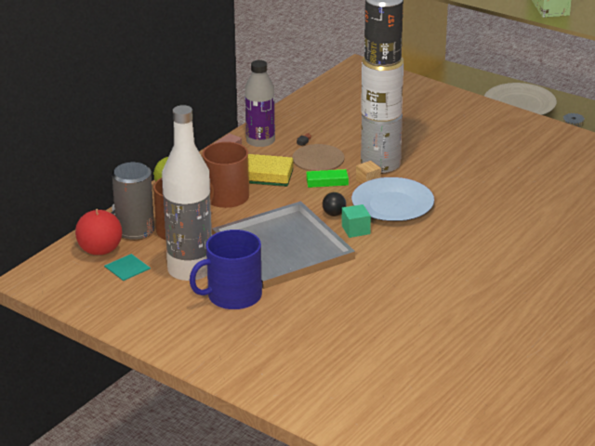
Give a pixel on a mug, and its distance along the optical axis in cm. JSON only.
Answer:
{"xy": [231, 269], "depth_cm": 258.7}

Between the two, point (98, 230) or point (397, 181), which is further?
point (397, 181)

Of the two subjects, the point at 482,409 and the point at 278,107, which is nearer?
the point at 482,409

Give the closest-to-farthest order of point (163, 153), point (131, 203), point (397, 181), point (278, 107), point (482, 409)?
1. point (482, 409)
2. point (131, 203)
3. point (397, 181)
4. point (278, 107)
5. point (163, 153)

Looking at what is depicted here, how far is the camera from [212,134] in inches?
143.93

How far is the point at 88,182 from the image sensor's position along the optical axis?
11.002ft

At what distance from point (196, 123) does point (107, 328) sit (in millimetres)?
1081

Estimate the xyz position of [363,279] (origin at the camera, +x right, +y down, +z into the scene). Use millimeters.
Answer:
(109, 93, 2699)

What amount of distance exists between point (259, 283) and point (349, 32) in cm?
263.2

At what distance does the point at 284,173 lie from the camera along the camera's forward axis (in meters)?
2.94

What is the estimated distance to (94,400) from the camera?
3.61 meters

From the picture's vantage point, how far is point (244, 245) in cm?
266.1

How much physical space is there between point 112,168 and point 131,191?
0.67 meters

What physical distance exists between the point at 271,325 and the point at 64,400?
107.2 cm

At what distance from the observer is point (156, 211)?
278.7 centimetres

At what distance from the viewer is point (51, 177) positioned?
10.672ft

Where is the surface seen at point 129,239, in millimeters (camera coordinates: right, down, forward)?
(-288, 28, 2797)

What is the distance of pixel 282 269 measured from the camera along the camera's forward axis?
8.918ft

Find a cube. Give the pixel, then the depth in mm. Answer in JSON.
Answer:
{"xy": [356, 220], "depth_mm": 2789}
